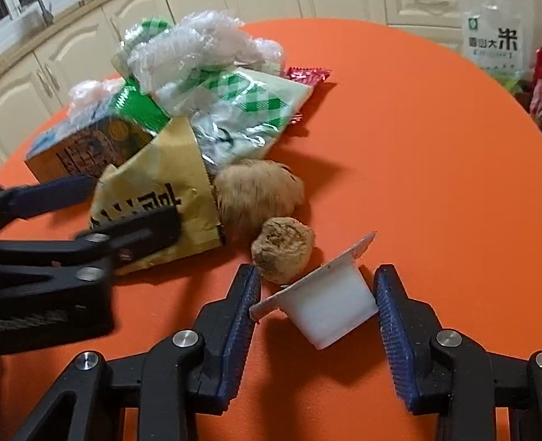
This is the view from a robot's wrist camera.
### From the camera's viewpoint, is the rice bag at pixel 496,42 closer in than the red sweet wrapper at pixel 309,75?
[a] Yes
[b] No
b

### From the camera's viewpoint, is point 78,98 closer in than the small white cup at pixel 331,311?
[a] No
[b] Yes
a

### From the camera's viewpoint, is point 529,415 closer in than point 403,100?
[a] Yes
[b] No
a

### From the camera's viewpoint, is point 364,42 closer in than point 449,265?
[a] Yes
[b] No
b

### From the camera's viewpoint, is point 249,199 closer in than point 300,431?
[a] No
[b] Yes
a

